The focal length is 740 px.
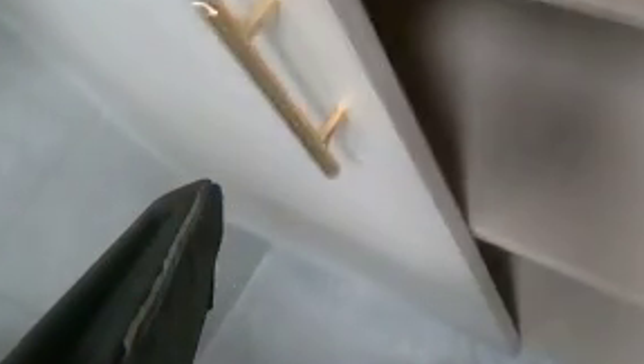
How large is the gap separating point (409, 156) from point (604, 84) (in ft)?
0.827

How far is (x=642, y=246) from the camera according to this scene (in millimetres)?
511

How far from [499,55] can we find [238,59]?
342 millimetres

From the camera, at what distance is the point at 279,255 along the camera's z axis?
3.651ft

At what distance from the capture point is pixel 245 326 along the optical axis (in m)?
1.084

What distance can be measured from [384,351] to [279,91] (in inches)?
26.04

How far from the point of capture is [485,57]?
643mm

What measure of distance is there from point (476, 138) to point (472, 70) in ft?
0.224

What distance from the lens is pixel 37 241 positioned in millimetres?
804

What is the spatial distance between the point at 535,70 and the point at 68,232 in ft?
1.689

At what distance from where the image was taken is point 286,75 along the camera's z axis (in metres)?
0.407

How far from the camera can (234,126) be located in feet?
1.869

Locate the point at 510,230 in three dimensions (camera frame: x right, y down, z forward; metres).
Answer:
(0.147, 0.037, 0.556)

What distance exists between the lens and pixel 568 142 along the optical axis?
574 mm

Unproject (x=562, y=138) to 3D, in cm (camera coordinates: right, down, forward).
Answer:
(19.6, -3.6, 57.7)

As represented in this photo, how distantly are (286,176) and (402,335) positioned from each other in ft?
1.424

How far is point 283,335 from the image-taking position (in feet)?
3.446

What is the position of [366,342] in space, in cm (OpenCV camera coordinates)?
(6.4, 21.8, 99.3)
